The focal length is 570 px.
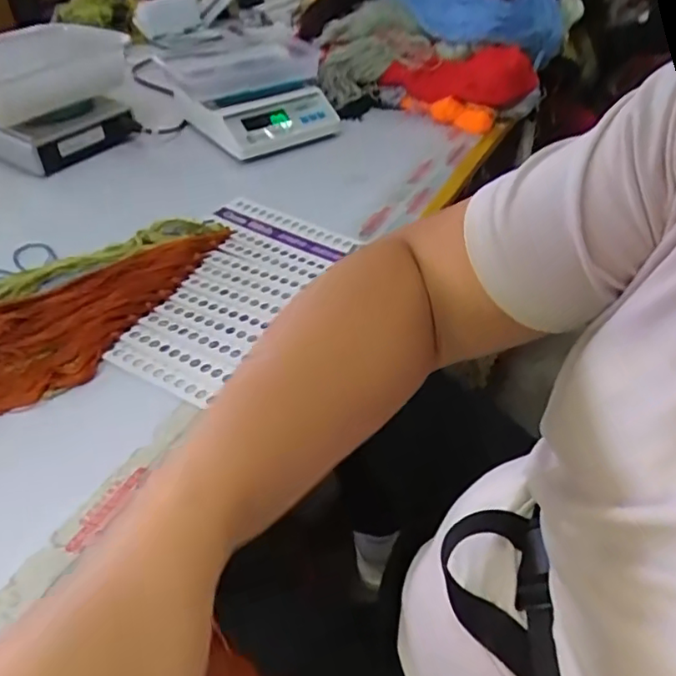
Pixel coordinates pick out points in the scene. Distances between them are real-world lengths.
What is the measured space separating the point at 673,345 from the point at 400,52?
3.015 feet

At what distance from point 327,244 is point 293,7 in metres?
0.921

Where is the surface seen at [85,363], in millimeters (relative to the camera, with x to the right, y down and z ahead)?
(-241, 24, 544)

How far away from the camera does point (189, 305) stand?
0.613 meters

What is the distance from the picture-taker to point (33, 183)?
2.776 ft

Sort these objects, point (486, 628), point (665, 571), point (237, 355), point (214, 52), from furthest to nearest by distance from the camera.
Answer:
point (214, 52)
point (237, 355)
point (486, 628)
point (665, 571)

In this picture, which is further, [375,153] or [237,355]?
[375,153]

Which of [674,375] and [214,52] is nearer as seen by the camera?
[674,375]

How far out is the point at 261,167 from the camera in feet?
2.900

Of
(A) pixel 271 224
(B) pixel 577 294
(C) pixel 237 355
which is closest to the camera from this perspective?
(B) pixel 577 294

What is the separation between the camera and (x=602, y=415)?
266 mm

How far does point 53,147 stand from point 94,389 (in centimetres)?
50.1

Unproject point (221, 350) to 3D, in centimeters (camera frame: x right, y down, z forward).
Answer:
(-11.6, 1.3, 56.6)

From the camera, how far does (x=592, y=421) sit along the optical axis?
272mm

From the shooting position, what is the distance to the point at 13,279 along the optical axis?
2.076 ft

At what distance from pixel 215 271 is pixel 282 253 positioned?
84mm

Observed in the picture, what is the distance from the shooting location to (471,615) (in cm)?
33.1

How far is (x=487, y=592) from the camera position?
34.8cm

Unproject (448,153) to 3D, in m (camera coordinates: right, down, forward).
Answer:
(0.173, -0.290, 0.894)

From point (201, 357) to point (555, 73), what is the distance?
856mm

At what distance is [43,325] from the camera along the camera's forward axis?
0.555m

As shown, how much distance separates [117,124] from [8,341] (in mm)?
522

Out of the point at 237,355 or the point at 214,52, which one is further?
the point at 214,52
